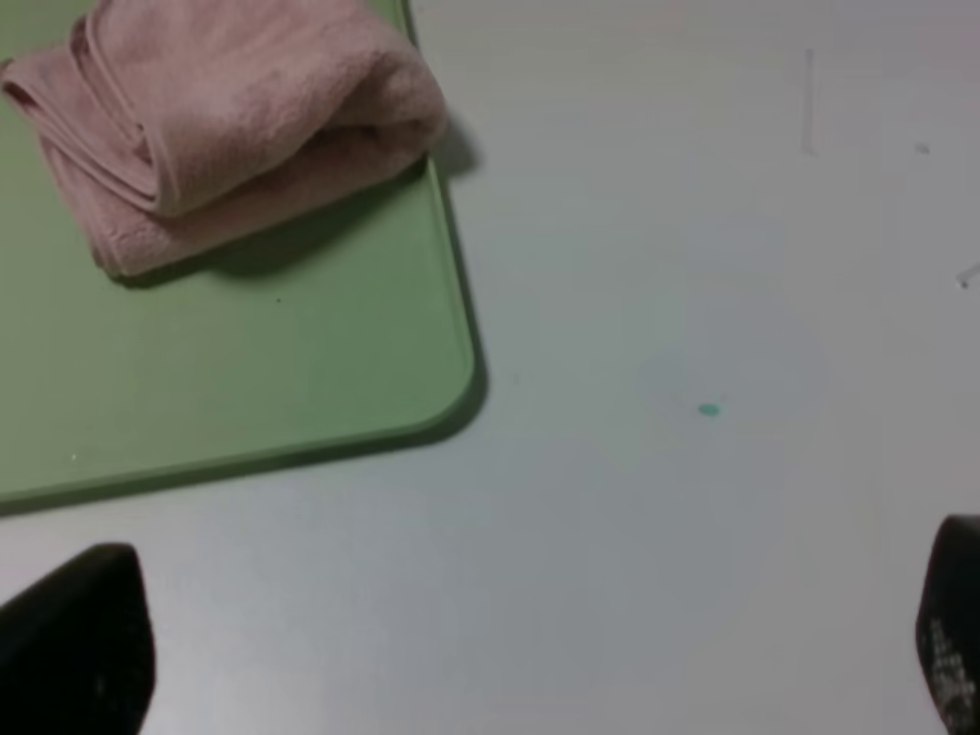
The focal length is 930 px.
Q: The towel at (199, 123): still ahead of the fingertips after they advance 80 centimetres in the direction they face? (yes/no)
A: no
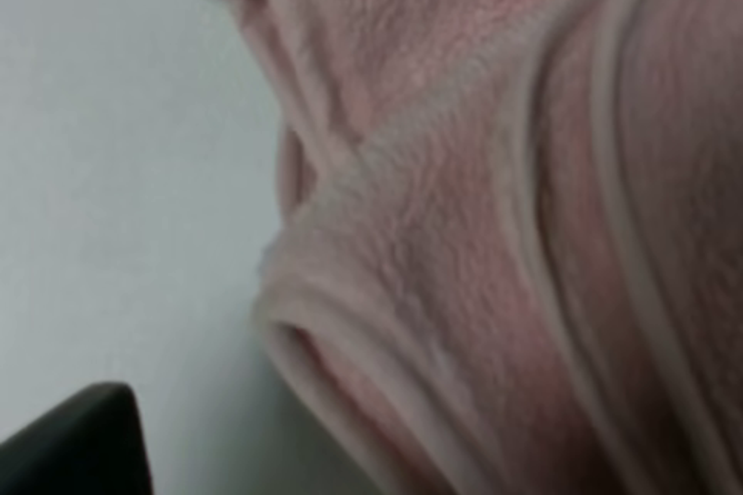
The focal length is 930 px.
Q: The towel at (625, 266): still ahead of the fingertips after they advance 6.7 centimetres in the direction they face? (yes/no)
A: no
